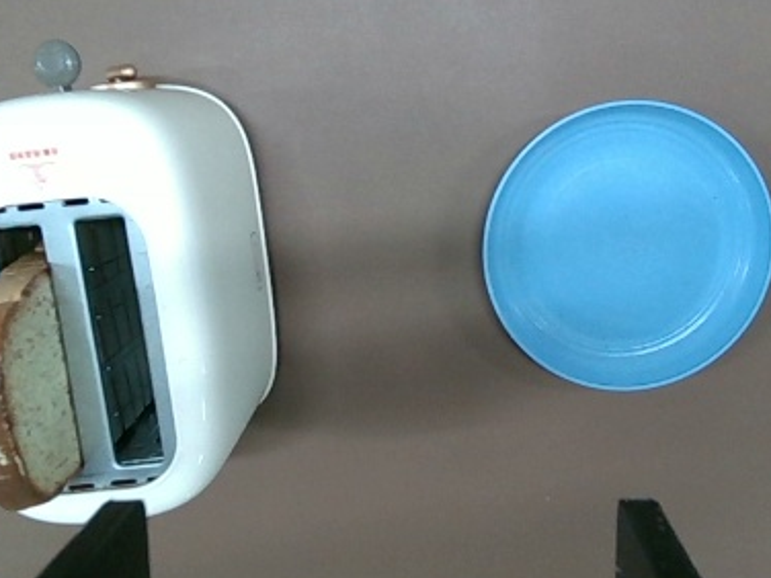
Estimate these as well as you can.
If the gripper moved left, as seen from its wrist camera, would that carry it toward the toaster at (122, 177)?
=> yes
If the centre marker had to be moved to sit on the tan bread slice at (11, 372), should the marker go right or left?
=> left
Suppose someone nudged the tan bread slice at (11, 372) farther from the gripper. In the camera's view, would it shift right or left?
=> left
